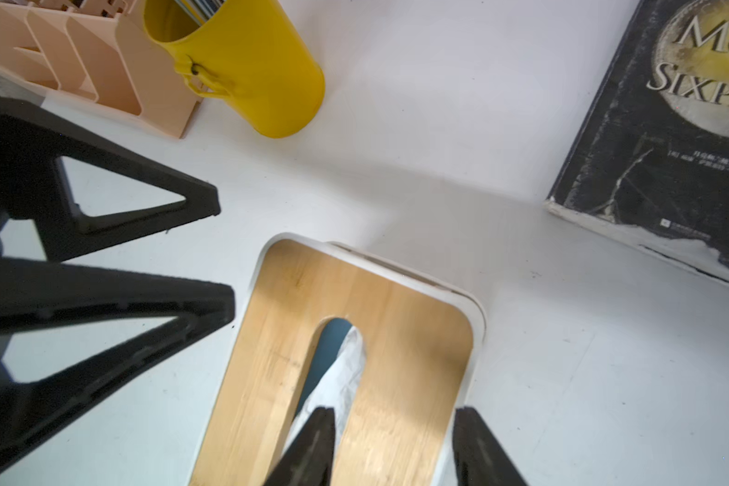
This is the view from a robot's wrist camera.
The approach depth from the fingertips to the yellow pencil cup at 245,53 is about 20.6 cm.
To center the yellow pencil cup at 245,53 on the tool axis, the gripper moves 11.0 cm left and 10.5 cm up.
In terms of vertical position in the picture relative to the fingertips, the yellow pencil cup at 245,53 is further up.
